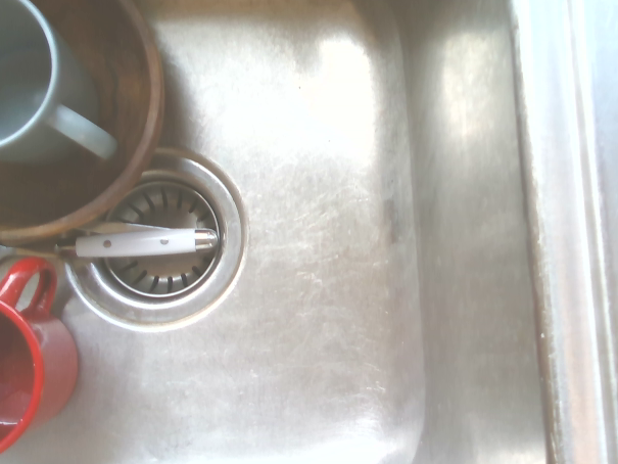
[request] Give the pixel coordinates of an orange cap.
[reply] Not in frame.
